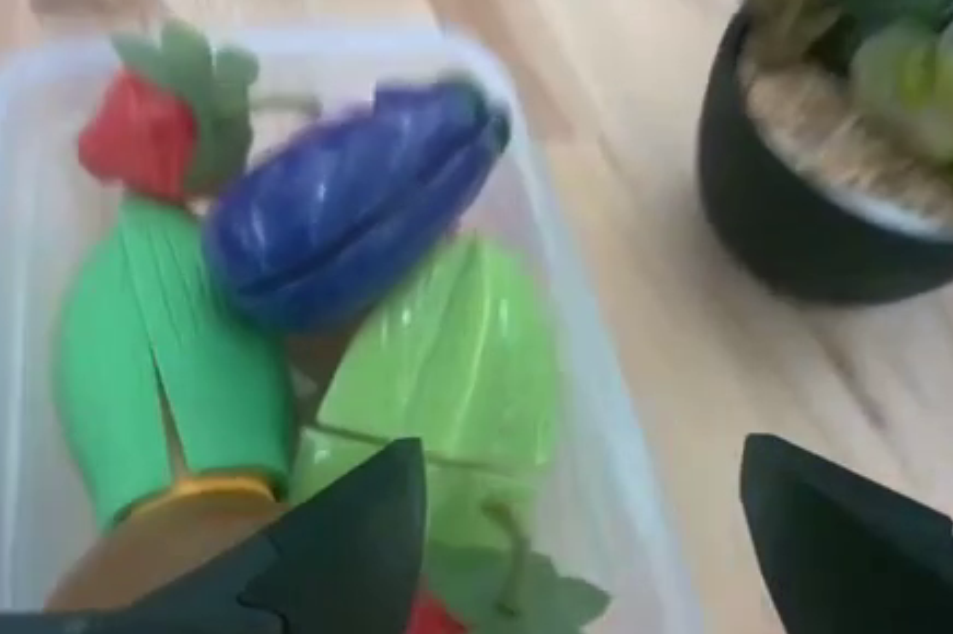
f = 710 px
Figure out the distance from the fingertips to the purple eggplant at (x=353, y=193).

Roughly 6.6 centimeters.

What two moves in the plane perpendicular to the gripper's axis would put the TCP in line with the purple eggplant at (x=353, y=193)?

Left by 4.1 centimeters, up by 3.5 centimeters.

